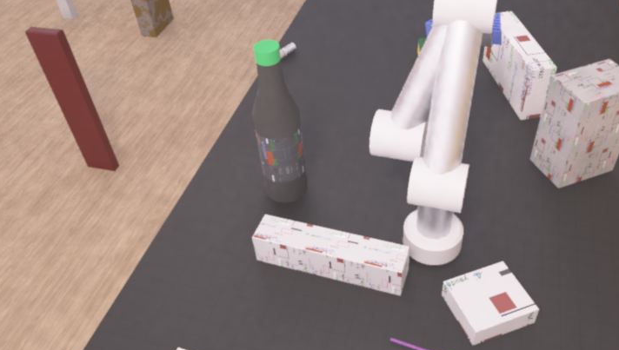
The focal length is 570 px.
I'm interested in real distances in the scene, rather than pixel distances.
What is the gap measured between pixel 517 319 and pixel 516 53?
1.451 ft

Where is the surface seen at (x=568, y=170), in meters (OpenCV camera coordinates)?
(0.348, -0.006, 0.763)

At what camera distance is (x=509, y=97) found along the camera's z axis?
929 millimetres

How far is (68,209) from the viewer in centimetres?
206.1

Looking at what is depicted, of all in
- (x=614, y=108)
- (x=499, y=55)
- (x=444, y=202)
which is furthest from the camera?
(x=499, y=55)

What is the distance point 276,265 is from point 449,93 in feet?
0.991

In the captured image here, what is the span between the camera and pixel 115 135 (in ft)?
7.728

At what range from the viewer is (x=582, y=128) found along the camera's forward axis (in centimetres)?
71.3

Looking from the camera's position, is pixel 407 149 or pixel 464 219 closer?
pixel 407 149

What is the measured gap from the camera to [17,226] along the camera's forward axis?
6.627 feet

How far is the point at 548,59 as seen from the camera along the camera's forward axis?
0.850 meters

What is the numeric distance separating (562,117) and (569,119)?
13 mm

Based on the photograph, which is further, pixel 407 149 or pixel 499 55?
pixel 499 55

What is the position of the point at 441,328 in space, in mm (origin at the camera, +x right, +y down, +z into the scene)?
(149, 173, 640)

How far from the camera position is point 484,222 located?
0.748 meters

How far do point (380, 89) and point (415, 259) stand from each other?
0.377 meters

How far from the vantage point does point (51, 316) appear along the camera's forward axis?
1.730 metres

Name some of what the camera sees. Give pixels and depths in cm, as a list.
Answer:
- box (585, 122): 70.7 cm
- bottle (278, 128): 71.3 cm
